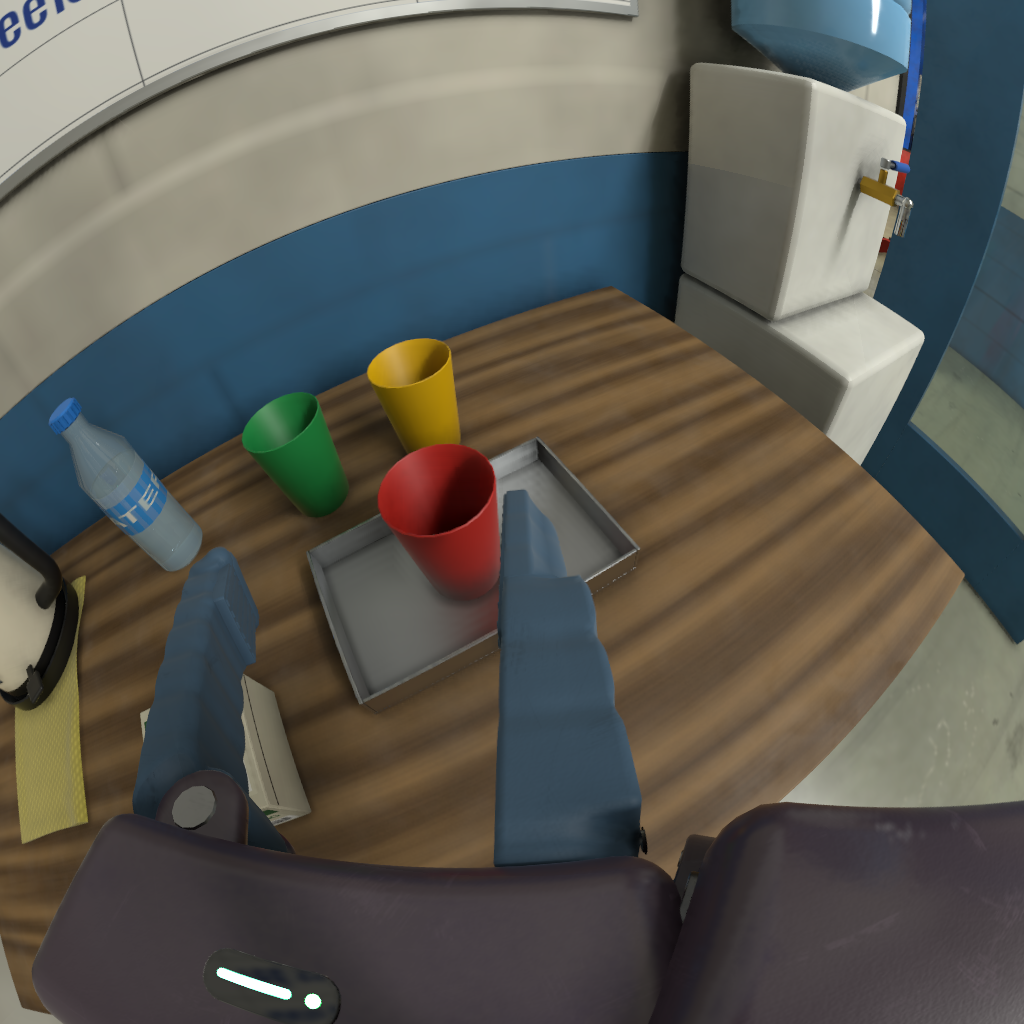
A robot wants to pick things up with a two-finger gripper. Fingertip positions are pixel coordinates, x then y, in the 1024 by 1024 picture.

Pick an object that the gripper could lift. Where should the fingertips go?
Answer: [[266, 487], [341, 429]]

